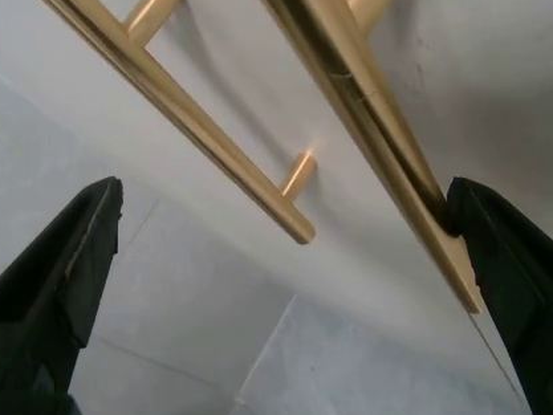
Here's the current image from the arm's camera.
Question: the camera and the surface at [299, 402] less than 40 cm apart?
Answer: no

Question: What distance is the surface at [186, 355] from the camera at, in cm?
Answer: 69.6 cm

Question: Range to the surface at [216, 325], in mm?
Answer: 720 mm

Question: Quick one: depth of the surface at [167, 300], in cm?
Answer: 64.0 cm

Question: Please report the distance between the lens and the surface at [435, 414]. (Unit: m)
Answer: 0.646 m

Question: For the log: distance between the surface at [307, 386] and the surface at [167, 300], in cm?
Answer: 30.6 cm

